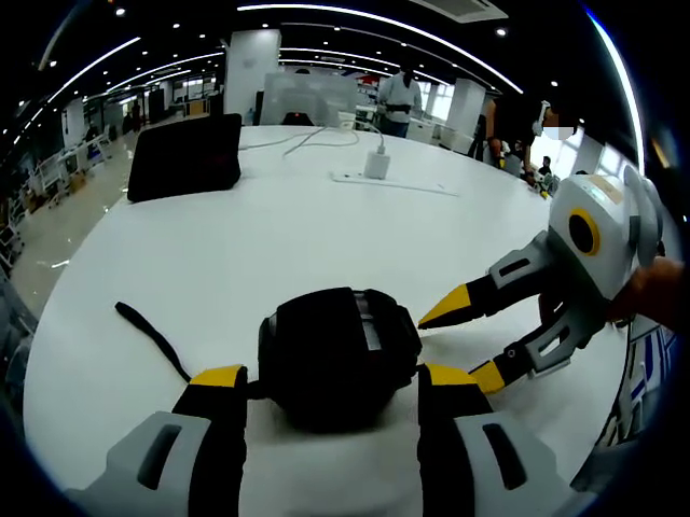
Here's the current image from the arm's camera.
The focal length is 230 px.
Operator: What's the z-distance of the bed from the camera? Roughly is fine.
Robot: can't see any bed
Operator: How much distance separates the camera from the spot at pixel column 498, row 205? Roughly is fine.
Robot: 524 mm
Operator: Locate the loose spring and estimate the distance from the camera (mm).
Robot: can't see any loose spring
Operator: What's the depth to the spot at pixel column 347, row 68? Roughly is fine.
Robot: 4459 mm
